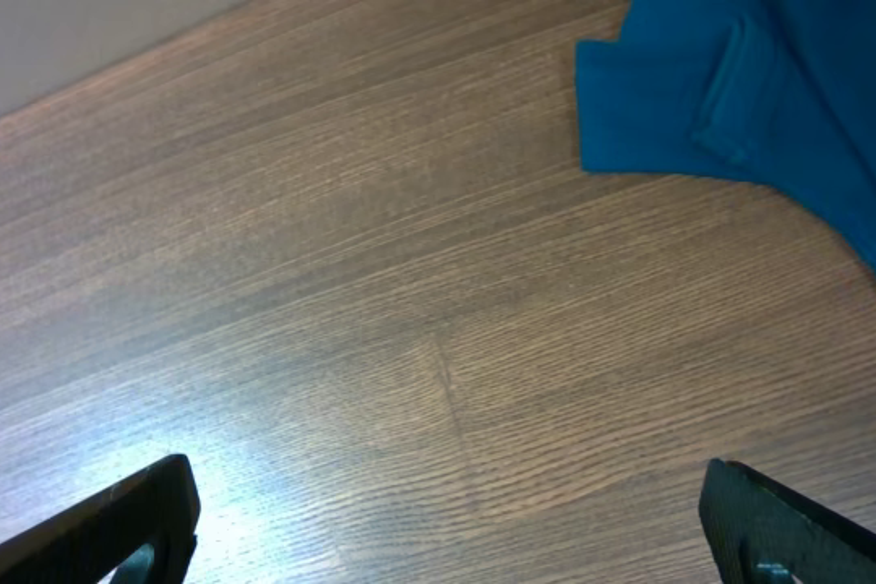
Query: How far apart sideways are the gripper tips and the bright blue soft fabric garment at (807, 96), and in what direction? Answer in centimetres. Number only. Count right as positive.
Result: +17.8
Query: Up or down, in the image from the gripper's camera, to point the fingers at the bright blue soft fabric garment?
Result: up
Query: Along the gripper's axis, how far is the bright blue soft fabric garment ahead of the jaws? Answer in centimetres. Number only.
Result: 21.7
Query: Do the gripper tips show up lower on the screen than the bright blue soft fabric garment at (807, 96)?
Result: yes
